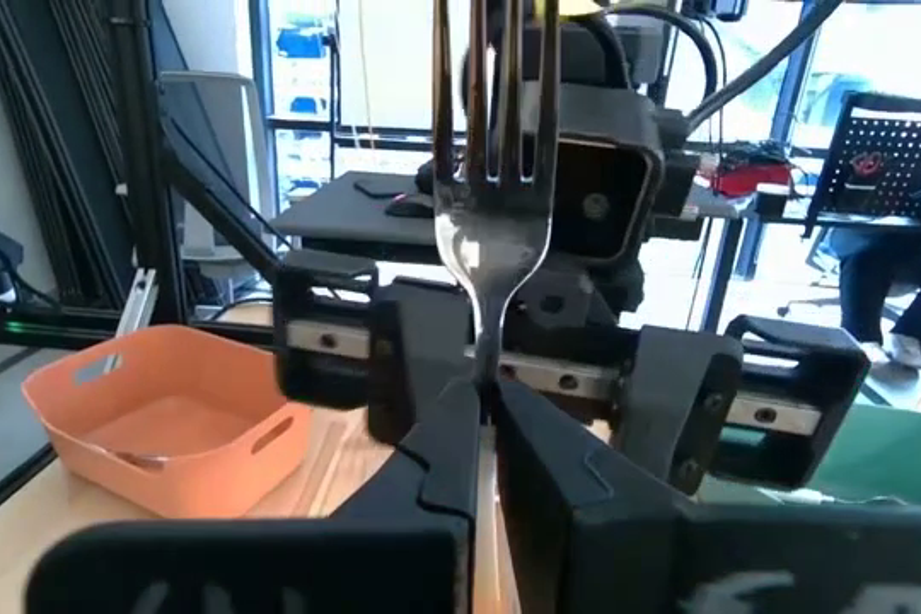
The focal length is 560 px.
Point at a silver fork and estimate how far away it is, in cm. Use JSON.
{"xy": [493, 210], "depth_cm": 11.3}
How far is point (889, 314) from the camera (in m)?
2.428
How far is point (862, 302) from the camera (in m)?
2.331
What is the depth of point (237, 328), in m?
0.684
